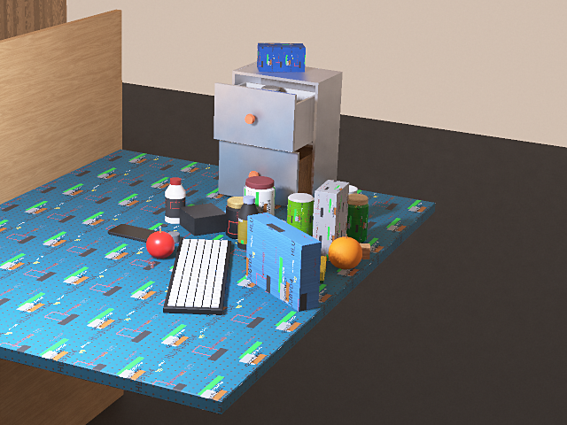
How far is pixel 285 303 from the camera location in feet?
9.064

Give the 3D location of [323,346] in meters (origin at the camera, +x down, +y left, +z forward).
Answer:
(0.500, -0.150, 4.582)

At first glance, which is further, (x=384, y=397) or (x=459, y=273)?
(x=459, y=273)

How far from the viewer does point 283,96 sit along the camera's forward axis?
3.244m

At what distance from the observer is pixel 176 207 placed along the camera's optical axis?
126.84 inches

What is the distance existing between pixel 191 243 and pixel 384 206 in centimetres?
64.6

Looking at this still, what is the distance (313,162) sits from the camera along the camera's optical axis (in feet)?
11.157

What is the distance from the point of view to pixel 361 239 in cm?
314.1

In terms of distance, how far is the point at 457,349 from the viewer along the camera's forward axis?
4.605m

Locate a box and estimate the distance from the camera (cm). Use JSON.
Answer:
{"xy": [330, 213], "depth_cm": 298.0}

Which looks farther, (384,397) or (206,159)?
(206,159)

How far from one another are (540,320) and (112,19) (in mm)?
2194

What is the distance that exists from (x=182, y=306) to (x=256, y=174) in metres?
0.749

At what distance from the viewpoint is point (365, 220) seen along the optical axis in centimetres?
312.9

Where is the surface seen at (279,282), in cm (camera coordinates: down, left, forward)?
(15.7, 0.9, 277.1)

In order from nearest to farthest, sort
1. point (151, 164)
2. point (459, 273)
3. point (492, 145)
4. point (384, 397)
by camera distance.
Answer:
point (151, 164) → point (384, 397) → point (459, 273) → point (492, 145)

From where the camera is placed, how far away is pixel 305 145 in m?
3.496

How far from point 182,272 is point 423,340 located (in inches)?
77.79
